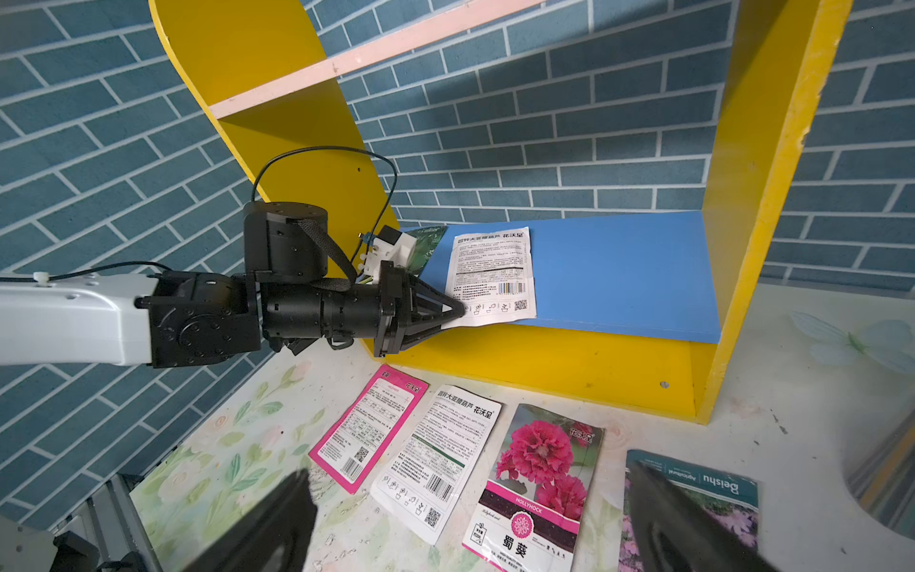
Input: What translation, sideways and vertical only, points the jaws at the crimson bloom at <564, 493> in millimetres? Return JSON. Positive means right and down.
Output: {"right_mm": 113, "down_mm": 258}
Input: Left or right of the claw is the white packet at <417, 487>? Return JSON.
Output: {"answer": "left"}
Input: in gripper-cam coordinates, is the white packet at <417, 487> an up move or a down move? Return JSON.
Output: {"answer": "down"}
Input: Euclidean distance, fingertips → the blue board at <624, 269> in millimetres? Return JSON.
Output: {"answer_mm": 354}
